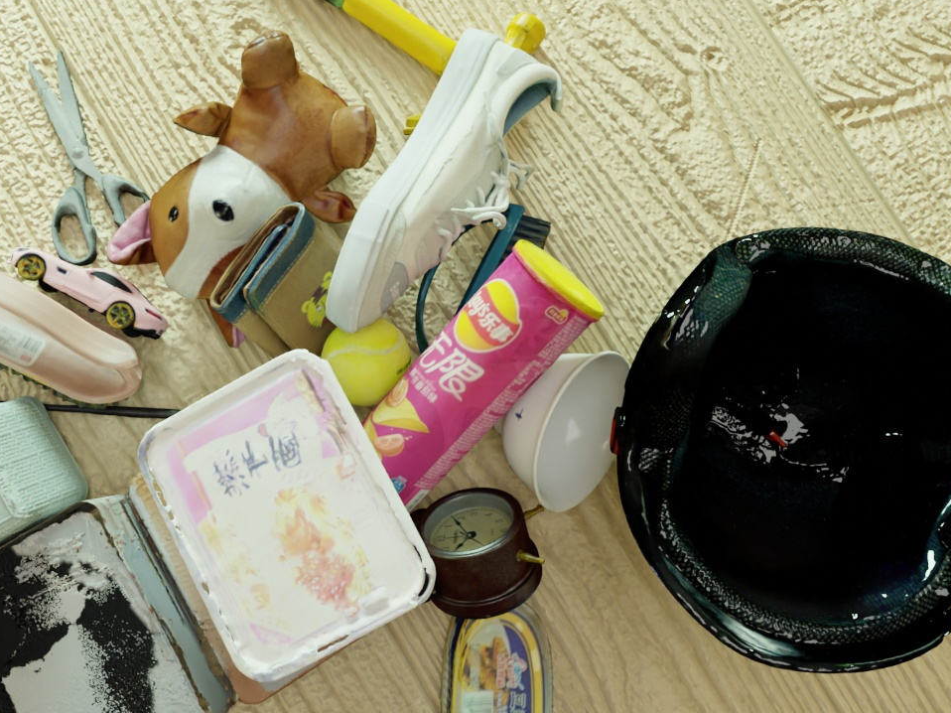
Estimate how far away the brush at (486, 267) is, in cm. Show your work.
Edges: (415, 338), (549, 222)
True size across the view ≈ 13.0 cm
Size in the image = √((549 - 415)² + (338 - 222)²) = 177 px
Focal length ≈ 910 px
Distance from the camera = focal length · true size / size in the image = 910 · 13.0 / 177 = 66.8 cm
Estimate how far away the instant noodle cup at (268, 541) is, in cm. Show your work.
Edges: (216, 392), (350, 644)
True size across the view ≈ 18.1 cm
Size in the image = √((350 - 216)² + (644 - 392)²) = 285 px
Distance from the camera = focal length · true size / size in the image = 910 · 18.1 / 285 = 57.8 cm
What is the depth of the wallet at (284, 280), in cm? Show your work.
Edges: (329, 225), (246, 339)
True size across the view ≈ 9.9 cm
Size in the image = √((329 - 246)² + (339 - 225)²) = 141 px
Distance from the camera = focal length · true size / size in the image = 910 · 9.9 / 141 = 63.9 cm
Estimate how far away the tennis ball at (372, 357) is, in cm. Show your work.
Edges: (333, 329), (380, 400)
True size across the view ≈ 6.1 cm
Size in the image = √((380 - 333)² + (400 - 329)²) = 85 px
Distance from the camera = focal length · true size / size in the image = 910 · 6.1 / 85 = 65.3 cm
